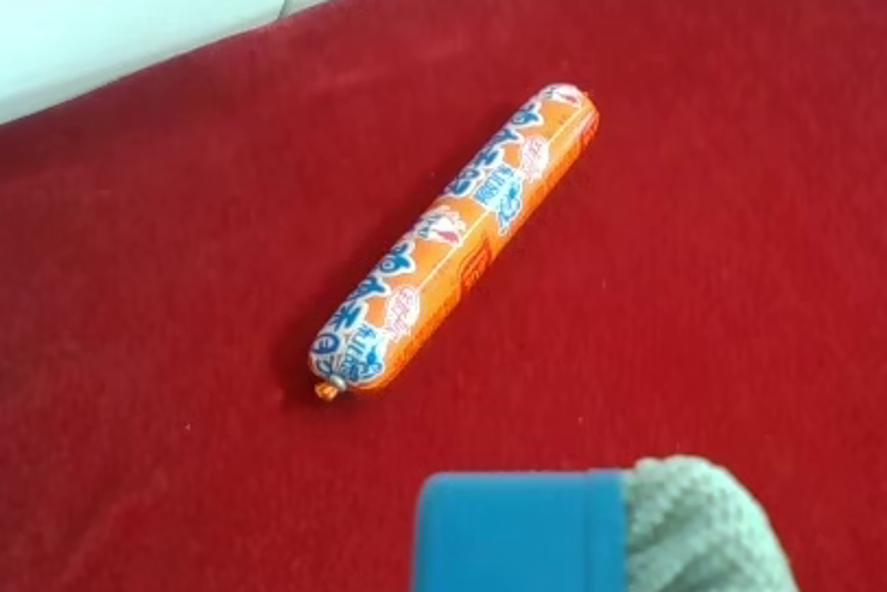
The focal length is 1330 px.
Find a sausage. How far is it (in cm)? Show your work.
Location: (459, 241)
Opposite edges: (419, 217), (482, 271)
Span in pixels = sqrt((482 - 419)^2 + (271 - 217)^2) = 83 px
Real span: about 2.9 cm
Depth = focal length * real span / span in pixels = 1330 * 2.9 / 83 = 46.5 cm
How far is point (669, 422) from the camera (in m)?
0.493
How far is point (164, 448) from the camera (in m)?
0.402
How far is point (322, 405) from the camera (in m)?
0.432
